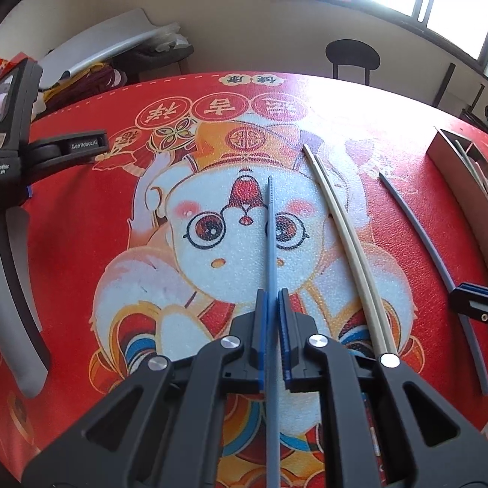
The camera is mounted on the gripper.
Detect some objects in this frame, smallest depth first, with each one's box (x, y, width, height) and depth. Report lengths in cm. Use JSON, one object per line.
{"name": "wooden chopstick", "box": [303, 144, 94, 214], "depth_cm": 11.8}
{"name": "black chair", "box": [325, 39, 55, 47], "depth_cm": 59.4}

